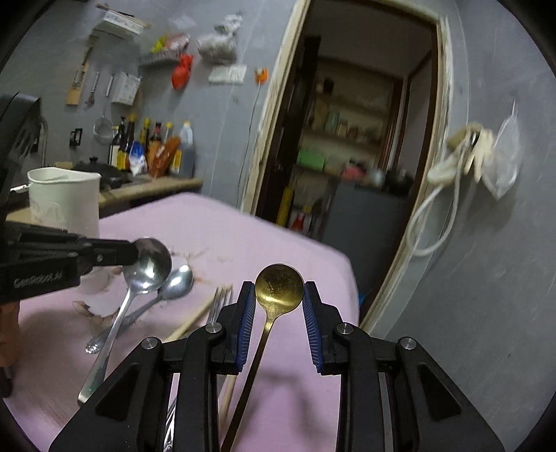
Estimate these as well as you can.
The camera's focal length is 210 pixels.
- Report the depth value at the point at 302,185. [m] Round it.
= 2.1
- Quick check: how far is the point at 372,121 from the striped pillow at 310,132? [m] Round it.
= No striped pillow visible
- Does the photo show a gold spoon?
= Yep
